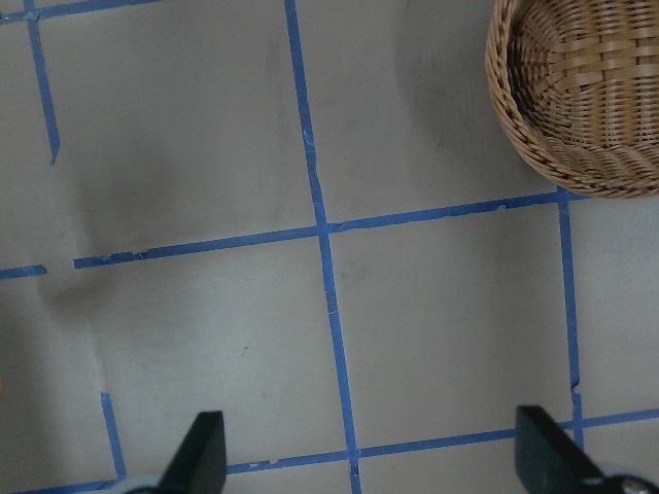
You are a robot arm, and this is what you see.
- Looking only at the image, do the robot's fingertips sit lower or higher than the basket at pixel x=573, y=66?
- Lower.
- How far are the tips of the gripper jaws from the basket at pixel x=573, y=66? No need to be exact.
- 408 millimetres.
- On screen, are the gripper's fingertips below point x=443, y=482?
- No.
